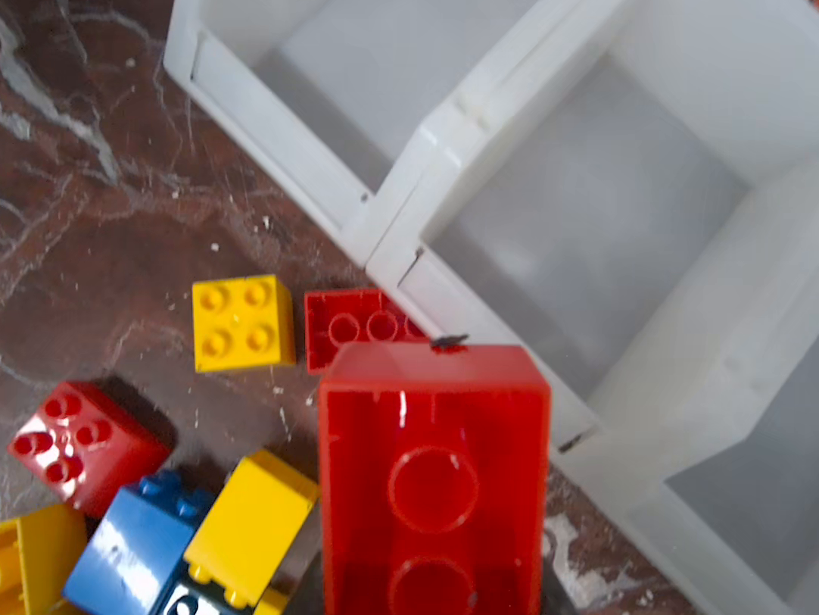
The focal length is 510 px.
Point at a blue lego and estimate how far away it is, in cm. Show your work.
Location: (131, 561)
Opposite edges: (100, 524), (179, 571)
Size in the image = √((179 - 100)² + (571 - 524)²) = 92 px
Actual size ≈ 3.3 cm
Depth = focal length × actual size / size in the image = 510 × 3.3 / 92 = 18.3 cm
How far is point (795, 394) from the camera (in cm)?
24.6
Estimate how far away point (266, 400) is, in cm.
22.9
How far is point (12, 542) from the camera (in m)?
0.177
